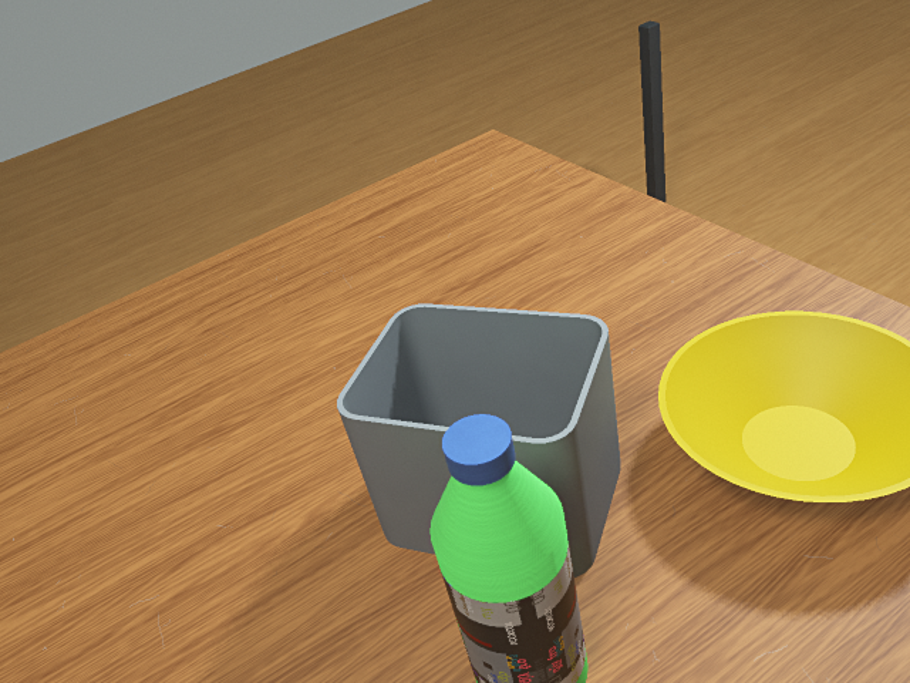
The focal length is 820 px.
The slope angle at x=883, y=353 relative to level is 43 degrees.
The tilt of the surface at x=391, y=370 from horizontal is 90 degrees.
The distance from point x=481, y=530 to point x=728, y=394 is 28.5 cm.
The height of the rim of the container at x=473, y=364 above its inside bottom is 11.3 cm.
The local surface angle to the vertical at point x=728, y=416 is 51 degrees.
